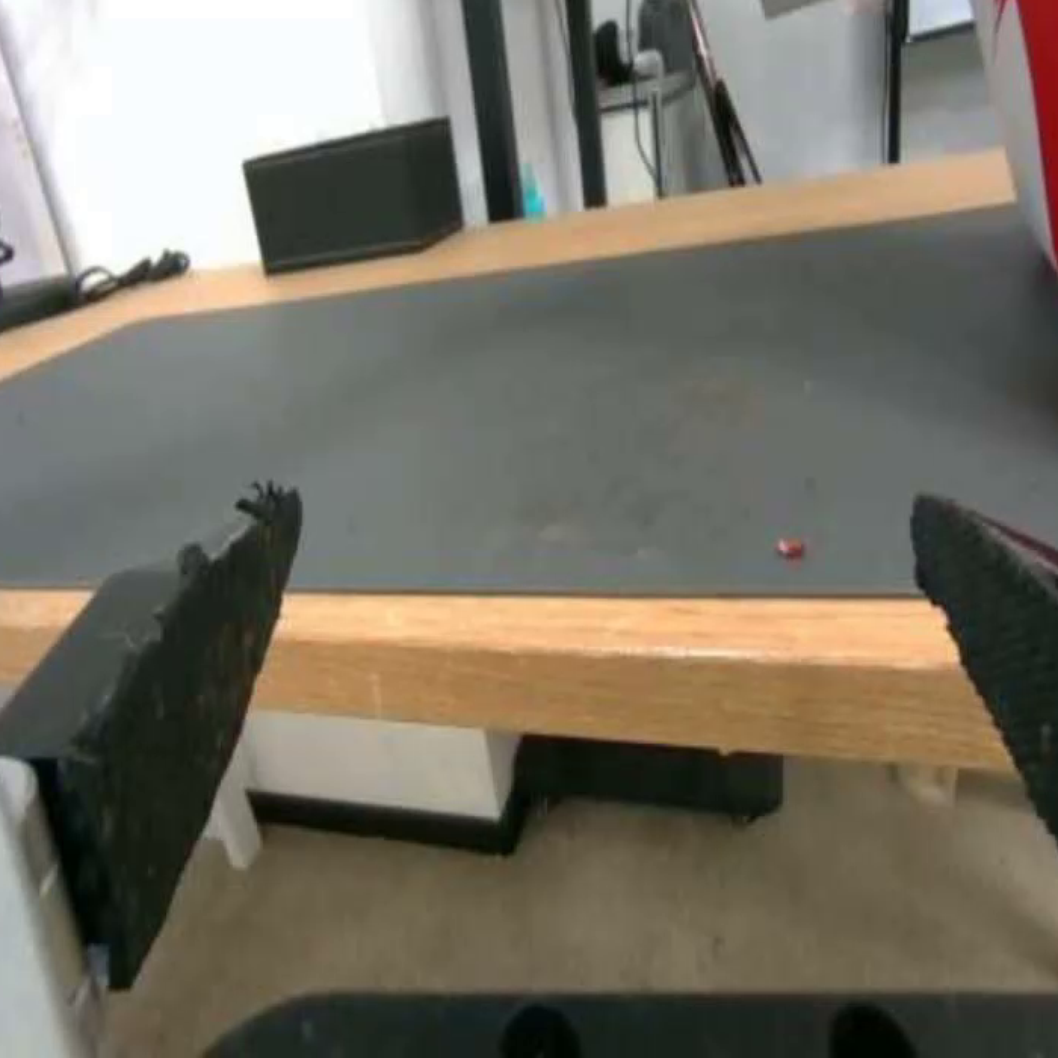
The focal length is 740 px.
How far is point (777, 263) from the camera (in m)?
0.510
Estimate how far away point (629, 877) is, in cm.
113.7
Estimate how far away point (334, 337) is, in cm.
56.0
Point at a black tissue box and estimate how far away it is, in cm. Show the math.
Location: (374, 194)
Edge pixels: (254, 218), (457, 178)
Size in pixels = sqrt((457 - 254)^2 + (218 - 178)^2) = 207 px
Actual size ≈ 23.3 cm
Distance from the camera = focal length * actual size / size in pixels = 740 * 23.3 / 207 = 83.3 cm
